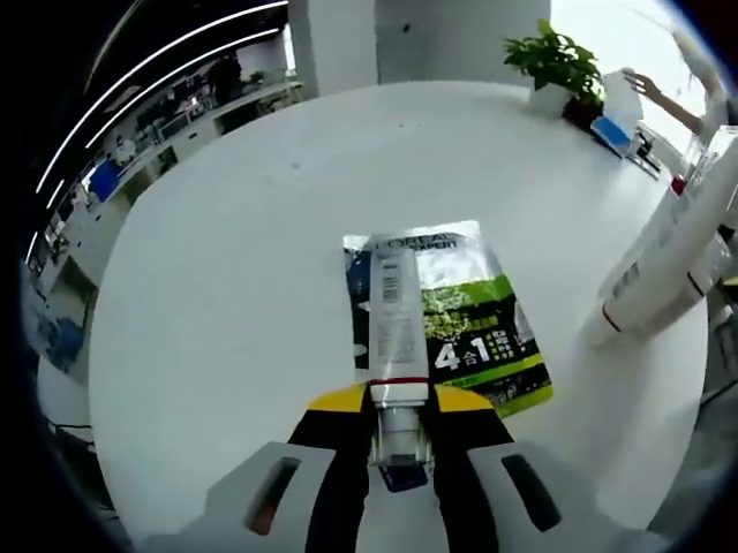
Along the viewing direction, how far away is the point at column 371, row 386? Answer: ~4.3 in.
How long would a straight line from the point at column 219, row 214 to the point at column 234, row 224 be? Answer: ~1.9 in.
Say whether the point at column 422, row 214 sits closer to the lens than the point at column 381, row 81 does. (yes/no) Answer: Yes.
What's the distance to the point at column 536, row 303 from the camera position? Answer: ~6.4 in.
